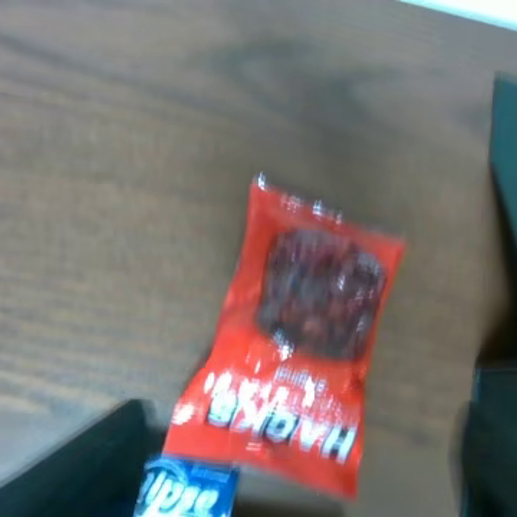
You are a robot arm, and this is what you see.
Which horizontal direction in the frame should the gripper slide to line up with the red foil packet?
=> left
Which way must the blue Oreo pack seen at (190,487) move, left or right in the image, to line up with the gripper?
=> right
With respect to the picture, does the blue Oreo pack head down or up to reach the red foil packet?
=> up
